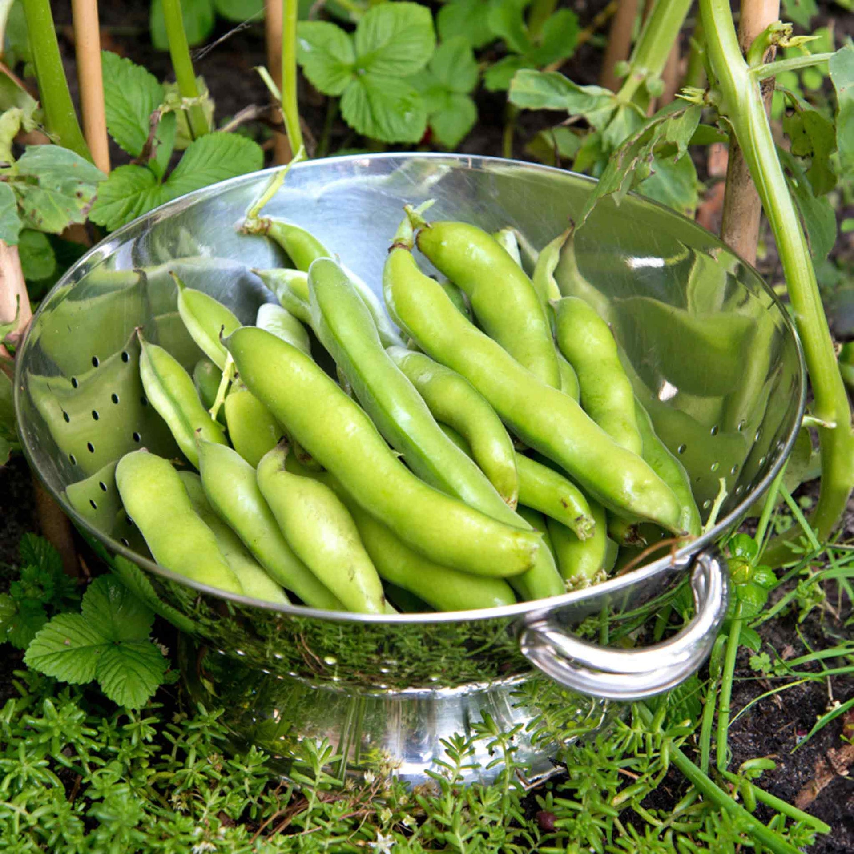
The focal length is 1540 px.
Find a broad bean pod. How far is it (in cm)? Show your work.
Pixel: (171, 520)
Edge pixels: (124, 457), (228, 592)
Apparent size = √((228 − 124)² + (592 − 457)²) = 170 px
Actual size ≈ 5.9 cm
Distance from the camera = focal length × actual size ÷ apparent size = 1540 × 5.9 ÷ 170 = 53.4 cm
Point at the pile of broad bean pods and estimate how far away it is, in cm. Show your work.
Pixel: (402, 435)
Edge pixels: (120, 460), (654, 435)
Apparent size = √((654 − 120)² + (460 − 435)²) = 535 px
Actual size ≈ 18.5 cm
Distance from the camera = focal length × actual size ÷ apparent size = 1540 × 18.5 ÷ 535 = 53.3 cm
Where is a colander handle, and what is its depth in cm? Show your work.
Pixel: (634, 662)
Edge pixels: (546, 674), (724, 613)
Apparent size = √((724 − 546)² + (674 − 613)²) = 188 px
Actual size ≈ 5.7 cm
Distance from the camera = focal length × actual size ÷ apparent size = 1540 × 5.7 ÷ 188 = 46.7 cm
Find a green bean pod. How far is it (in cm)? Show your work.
Pixel: (372, 461)
Edge pixels: (229, 338), (516, 574)
Apparent size = √((516 − 229)² + (574 − 338)²) = 372 px
Actual size ≈ 12.2 cm
Distance from the camera = focal length × actual size ÷ apparent size = 1540 × 12.2 ÷ 372 = 50.5 cm
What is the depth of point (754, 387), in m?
0.56
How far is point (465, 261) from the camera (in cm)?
59.5
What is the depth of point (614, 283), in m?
0.62
